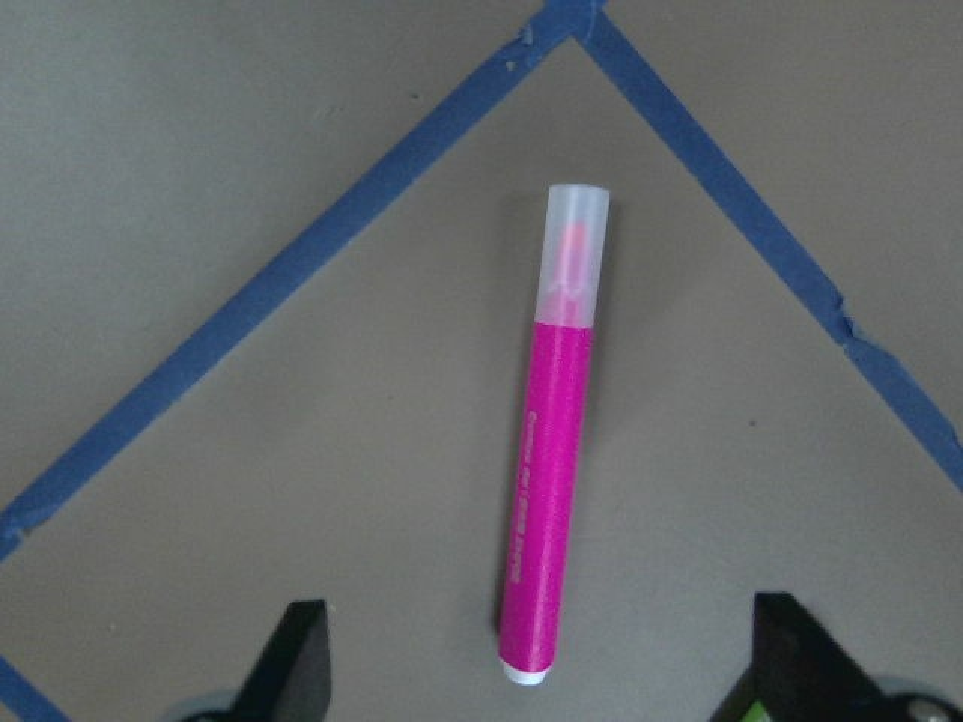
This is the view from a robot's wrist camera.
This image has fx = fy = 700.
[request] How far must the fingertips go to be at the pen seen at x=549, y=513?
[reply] 30 mm
